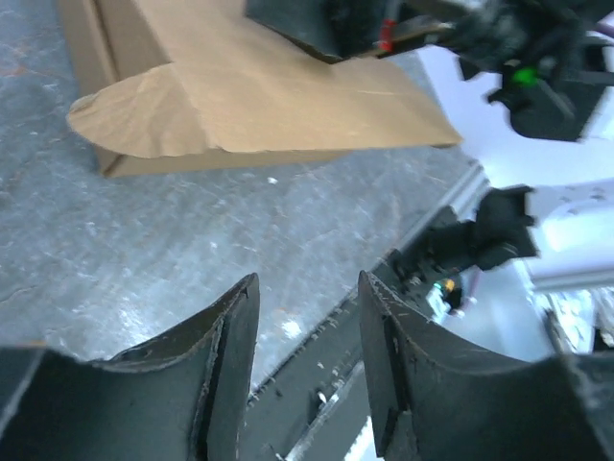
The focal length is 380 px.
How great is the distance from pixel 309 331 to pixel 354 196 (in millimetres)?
180

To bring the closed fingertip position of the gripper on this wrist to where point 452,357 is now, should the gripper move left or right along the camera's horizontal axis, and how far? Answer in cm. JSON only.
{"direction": "right", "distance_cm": 2.7}

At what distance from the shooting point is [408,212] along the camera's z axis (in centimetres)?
54.2

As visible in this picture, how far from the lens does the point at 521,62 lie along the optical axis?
29.1 cm

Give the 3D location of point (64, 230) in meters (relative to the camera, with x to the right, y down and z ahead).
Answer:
(-0.168, -0.001, 0.252)

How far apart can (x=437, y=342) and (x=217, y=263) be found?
266mm

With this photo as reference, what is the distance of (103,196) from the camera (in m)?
0.27

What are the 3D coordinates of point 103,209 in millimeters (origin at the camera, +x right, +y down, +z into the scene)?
(-152, -16, 271)

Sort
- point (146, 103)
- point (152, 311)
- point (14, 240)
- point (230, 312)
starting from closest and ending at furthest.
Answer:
point (230, 312), point (146, 103), point (14, 240), point (152, 311)

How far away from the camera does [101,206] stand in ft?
0.89

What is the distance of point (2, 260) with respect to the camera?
227 mm

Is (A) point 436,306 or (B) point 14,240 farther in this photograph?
(A) point 436,306

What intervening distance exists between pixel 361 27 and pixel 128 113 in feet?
0.57

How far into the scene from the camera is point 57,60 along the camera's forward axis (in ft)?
0.90

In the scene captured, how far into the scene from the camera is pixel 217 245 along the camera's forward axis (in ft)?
1.07

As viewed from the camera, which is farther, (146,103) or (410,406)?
(146,103)

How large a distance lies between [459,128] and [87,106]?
0.70 meters

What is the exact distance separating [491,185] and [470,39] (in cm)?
57.2

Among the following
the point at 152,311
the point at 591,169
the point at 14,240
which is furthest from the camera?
the point at 591,169

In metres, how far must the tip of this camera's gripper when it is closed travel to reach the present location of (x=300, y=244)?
0.24

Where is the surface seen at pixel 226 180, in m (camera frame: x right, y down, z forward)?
(-0.080, -0.047, 0.348)

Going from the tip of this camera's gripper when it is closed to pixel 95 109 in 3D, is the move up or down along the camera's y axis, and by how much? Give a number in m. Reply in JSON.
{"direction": "up", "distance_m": 0.076}

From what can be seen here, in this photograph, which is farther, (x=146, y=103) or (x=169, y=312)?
(x=169, y=312)

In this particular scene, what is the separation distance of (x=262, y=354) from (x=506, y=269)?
583 millimetres

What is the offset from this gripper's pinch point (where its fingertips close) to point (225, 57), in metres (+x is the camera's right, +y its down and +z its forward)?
(-0.049, -0.122, 0.072)

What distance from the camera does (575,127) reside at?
302 mm

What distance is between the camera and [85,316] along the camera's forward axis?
249 millimetres
